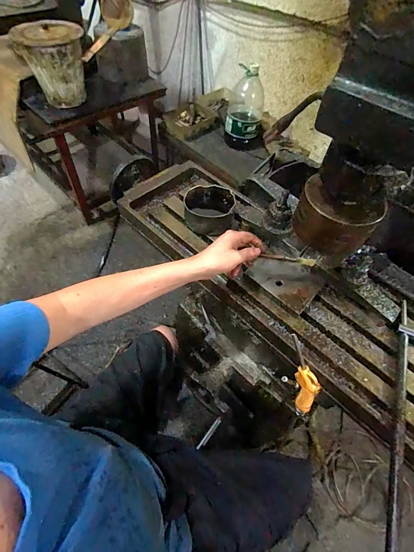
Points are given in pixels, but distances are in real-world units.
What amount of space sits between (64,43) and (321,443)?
5.933 feet

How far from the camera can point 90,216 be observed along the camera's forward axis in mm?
1785

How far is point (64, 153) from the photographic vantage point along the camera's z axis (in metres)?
2.15

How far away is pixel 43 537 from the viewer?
0.21 meters

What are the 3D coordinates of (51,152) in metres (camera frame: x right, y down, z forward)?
(-1.136, -0.915, 2.136)

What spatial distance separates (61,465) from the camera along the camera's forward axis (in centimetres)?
29.7

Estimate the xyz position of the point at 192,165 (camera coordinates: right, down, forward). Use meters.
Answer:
(-0.038, -0.298, 0.780)

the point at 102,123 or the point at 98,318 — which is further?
the point at 102,123

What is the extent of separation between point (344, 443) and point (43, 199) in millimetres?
2034

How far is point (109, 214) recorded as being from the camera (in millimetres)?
1778

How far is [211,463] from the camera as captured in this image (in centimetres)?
59.8

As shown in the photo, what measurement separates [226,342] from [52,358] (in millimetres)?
976

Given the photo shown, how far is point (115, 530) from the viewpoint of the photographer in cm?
28.6

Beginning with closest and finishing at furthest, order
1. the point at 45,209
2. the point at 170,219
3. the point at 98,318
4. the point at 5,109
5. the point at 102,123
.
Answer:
the point at 98,318 → the point at 170,219 → the point at 5,109 → the point at 45,209 → the point at 102,123

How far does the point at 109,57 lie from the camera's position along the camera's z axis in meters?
1.34

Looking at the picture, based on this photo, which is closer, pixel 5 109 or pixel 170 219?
pixel 170 219

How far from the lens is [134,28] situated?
1344mm

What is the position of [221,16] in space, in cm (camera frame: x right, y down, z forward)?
(8.6, -151.9, 167.3)

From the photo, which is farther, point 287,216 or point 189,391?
point 189,391

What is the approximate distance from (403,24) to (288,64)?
1.60 m

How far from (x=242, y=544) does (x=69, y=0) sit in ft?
6.17

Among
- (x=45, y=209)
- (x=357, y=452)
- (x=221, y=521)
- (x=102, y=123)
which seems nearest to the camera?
(x=221, y=521)

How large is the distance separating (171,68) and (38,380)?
2017 mm
